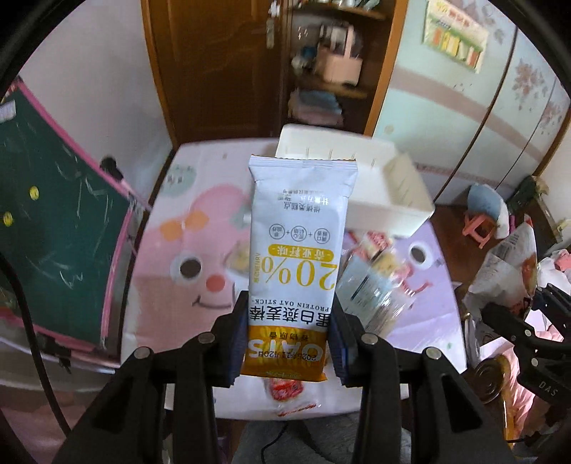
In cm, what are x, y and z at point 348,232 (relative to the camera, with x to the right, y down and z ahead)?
(12.8, -1.8, 42.7)

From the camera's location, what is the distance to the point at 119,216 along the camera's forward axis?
54.9 centimetres

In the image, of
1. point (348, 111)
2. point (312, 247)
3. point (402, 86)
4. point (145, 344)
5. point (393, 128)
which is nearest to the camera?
point (312, 247)

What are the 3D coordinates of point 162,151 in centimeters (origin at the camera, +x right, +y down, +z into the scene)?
(-91.2, -67.5, 135.8)

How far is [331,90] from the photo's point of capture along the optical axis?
0.782 m

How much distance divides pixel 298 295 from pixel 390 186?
51.5 cm

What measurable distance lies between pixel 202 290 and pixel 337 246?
322 mm

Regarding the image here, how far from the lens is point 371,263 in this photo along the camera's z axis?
0.368m

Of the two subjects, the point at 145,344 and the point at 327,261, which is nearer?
the point at 327,261

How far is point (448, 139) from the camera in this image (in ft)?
2.948

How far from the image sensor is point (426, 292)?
363mm

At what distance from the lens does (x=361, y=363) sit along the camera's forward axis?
0.065 m

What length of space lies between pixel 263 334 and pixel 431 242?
1.581 feet

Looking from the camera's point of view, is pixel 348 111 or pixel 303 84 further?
pixel 348 111

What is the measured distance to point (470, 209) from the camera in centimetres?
118.2

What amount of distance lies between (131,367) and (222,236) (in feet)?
1.219

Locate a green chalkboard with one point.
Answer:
[54, 214]

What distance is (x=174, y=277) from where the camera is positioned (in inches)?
14.37
